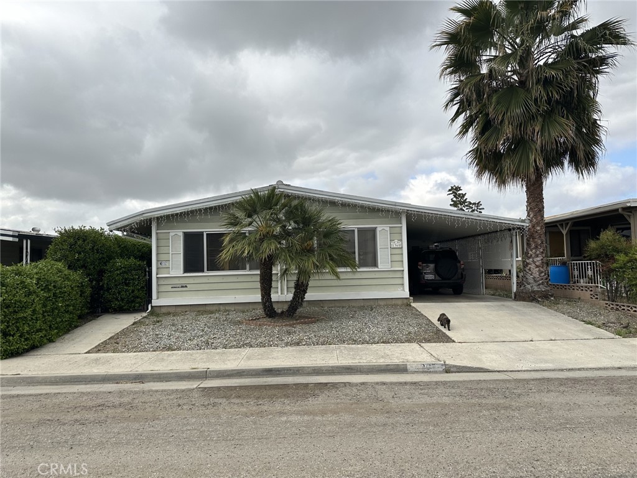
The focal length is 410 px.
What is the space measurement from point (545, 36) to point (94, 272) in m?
13.5

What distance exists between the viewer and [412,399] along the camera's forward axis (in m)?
5.25

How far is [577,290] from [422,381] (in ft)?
27.3

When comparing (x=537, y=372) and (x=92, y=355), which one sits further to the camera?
(x=92, y=355)

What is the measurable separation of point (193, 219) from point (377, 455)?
9.28 meters

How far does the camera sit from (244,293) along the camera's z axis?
11.7 metres

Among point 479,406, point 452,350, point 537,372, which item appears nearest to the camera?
point 479,406

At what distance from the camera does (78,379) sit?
656cm

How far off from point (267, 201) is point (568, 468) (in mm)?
7418

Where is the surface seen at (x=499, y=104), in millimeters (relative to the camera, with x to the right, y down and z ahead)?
(4841, -3596, 11070)

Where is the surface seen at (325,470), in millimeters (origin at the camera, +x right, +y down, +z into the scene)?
(55, 1943, 3477)

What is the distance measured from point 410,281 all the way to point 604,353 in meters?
8.59

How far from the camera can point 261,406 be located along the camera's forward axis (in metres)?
5.14

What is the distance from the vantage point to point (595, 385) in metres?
5.73

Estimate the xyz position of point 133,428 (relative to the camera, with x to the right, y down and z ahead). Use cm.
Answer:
(-202, 206, 452)

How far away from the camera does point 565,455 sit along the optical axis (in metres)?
3.65

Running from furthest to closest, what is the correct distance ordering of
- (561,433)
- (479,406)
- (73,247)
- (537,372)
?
(73,247) > (537,372) > (479,406) > (561,433)

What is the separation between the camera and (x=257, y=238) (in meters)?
8.94

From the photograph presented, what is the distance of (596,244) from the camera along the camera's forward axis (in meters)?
11.9

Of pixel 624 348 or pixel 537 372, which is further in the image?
pixel 624 348

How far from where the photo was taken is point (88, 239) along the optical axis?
11.0m

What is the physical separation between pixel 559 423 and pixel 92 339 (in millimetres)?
8679

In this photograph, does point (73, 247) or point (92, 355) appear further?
point (73, 247)
